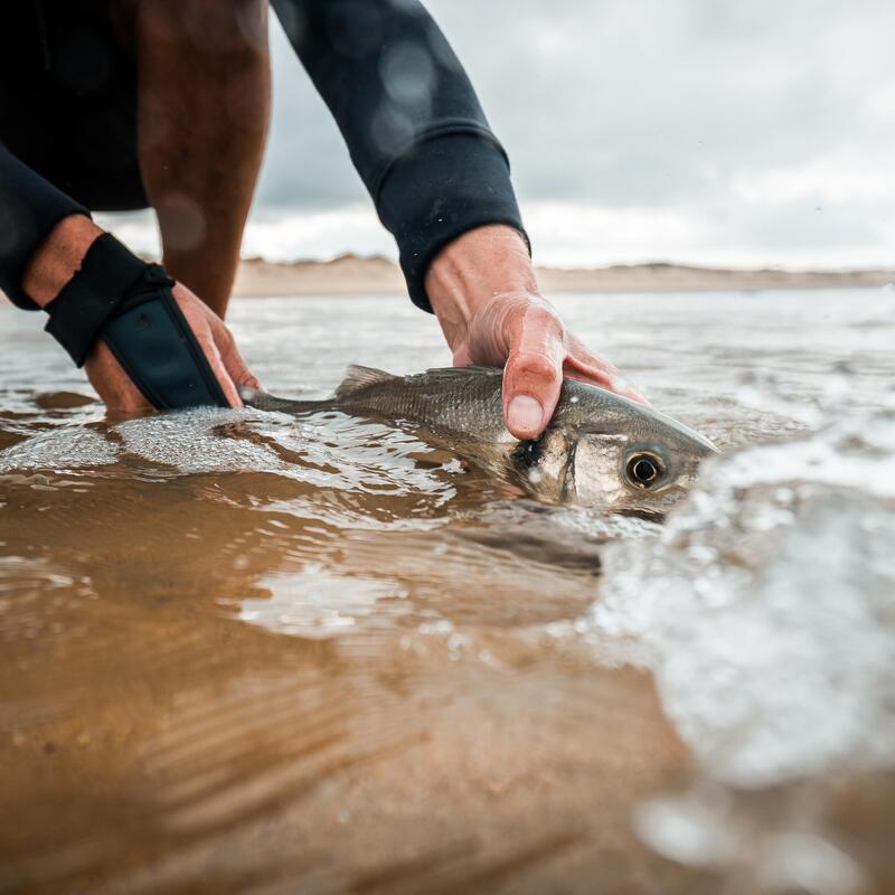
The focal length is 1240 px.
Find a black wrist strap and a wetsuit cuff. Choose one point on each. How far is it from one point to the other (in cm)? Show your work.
Black wrist strap: at (134, 327), depth ≈ 85.3 cm
Wetsuit cuff: at (444, 200), depth ≈ 84.0 cm
Offset in the image plane ≈ 23.0 cm
Depth offset = 85.3 - 84.0 = 1.3 cm
Straight-line distance = √(offset in the image plane² + depth offset²) = √(23.0² + 1.3²) = 23.0 cm
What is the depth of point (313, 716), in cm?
47.8
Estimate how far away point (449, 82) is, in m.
0.874
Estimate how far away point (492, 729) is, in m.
0.473
